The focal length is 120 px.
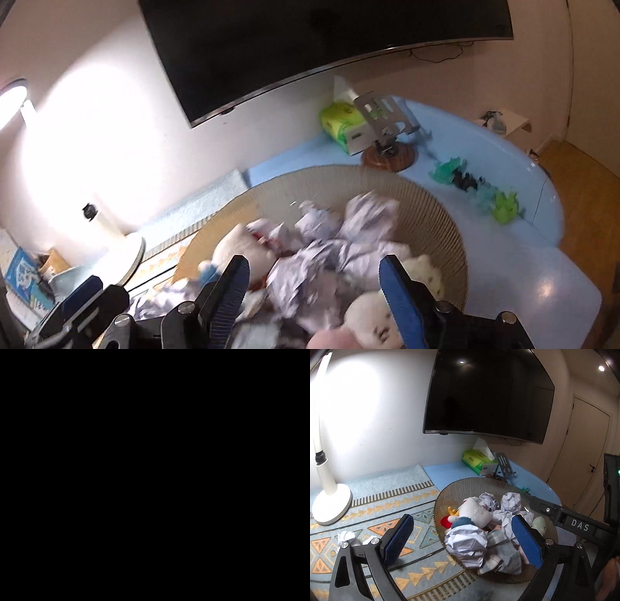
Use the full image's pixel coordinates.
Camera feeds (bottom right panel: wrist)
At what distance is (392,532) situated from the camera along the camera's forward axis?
0.069 metres

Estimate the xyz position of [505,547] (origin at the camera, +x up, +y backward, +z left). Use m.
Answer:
(-0.108, -0.156, -0.062)

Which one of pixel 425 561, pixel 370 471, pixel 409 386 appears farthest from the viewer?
pixel 370 471

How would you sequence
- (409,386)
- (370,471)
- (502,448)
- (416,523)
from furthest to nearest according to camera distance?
(502,448), (370,471), (409,386), (416,523)

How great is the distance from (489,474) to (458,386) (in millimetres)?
342

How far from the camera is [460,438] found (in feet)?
1.607

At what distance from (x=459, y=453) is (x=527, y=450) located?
67.7cm

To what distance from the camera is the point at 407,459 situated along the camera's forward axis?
390 mm

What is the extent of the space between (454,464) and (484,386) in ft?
1.081

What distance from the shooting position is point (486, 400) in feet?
1.098

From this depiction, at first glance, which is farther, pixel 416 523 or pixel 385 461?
pixel 385 461

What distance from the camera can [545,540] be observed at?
6.4 centimetres

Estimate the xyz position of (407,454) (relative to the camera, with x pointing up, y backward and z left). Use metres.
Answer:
(0.071, -0.383, 0.193)

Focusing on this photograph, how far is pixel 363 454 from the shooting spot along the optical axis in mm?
277

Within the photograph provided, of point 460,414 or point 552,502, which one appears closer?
point 460,414

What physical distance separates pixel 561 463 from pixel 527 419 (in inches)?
78.44

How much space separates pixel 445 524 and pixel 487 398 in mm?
370

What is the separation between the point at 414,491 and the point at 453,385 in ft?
0.997

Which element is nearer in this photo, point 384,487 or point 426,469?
point 384,487

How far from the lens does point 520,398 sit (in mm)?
422

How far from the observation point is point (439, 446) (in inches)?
17.62

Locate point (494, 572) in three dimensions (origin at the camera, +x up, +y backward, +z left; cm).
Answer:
(-13.2, -12.6, -4.2)

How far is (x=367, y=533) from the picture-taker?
0.172m
